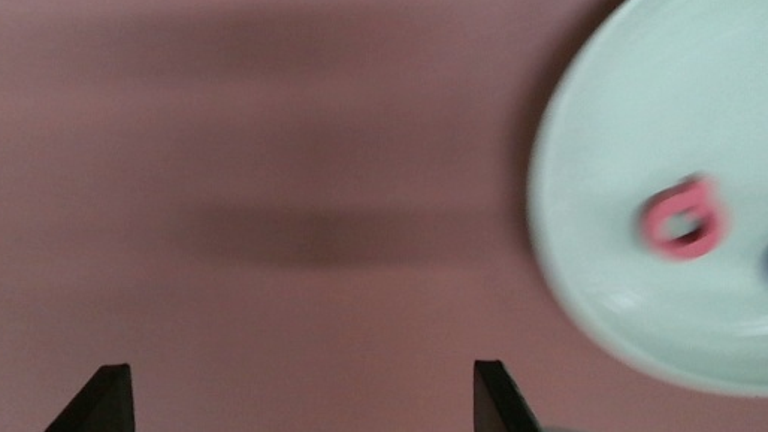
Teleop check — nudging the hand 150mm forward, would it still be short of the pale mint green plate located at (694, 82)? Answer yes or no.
No

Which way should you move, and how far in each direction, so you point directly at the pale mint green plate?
156mm right and 83mm up

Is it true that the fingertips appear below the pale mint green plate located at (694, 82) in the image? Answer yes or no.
Yes

